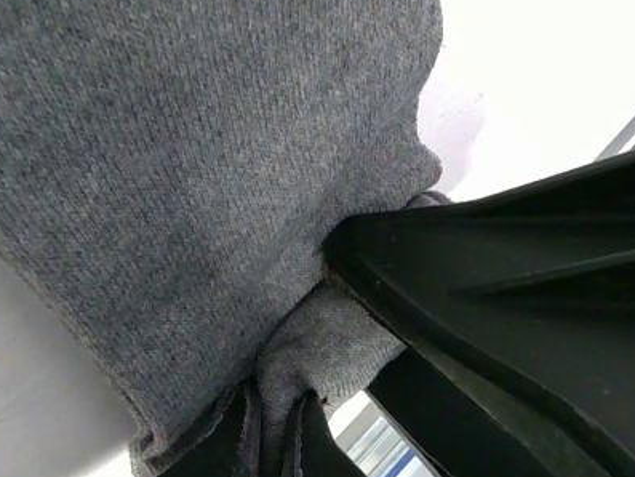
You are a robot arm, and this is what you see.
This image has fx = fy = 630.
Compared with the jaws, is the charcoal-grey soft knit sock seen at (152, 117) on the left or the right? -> Left
